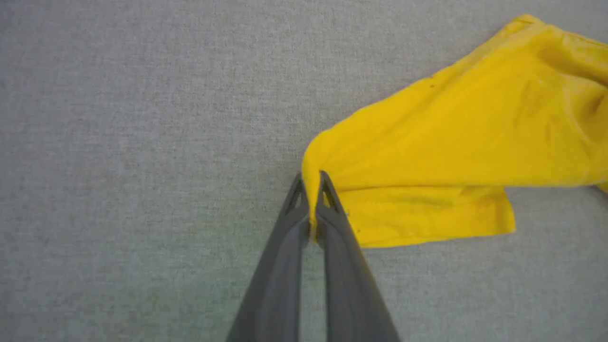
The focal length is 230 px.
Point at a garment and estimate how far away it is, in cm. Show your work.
Pixel: (495, 125)
Endpoints: (436, 74), (504, 232)
Size in the image = √((504 - 436)² + (232 - 74)²) = 172 px
Real size ≈ 10.1 cm
Distance = focal length × real size / size in the image = 230 × 10.1 / 172 = 13.5 cm
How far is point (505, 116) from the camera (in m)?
0.146
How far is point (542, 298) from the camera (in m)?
0.115
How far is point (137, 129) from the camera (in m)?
0.116
